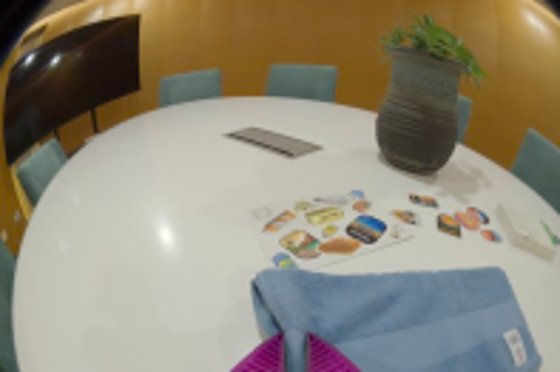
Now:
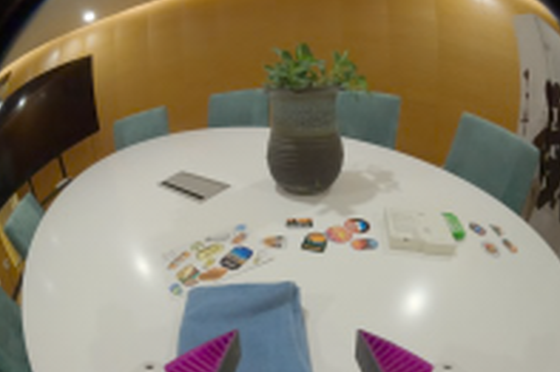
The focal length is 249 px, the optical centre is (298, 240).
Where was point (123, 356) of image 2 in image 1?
[192, 367]
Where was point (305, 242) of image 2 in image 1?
[439, 223]
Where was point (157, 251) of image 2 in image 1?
[242, 206]
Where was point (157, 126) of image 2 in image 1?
[210, 88]
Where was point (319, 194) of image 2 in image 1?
[430, 175]
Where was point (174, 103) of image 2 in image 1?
[223, 73]
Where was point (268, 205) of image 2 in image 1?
[380, 176]
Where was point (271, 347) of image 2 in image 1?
[461, 350]
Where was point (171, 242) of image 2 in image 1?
[263, 198]
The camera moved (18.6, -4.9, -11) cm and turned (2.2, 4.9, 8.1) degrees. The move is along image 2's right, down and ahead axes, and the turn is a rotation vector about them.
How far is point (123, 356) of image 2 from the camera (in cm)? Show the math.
In image 1: (192, 367)
Lens distortion: too large to triangulate
Estimated depth ~ 28.8 cm
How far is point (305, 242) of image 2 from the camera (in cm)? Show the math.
In image 1: (439, 223)
Lens distortion: too large to triangulate
Estimated depth ~ 50.1 cm
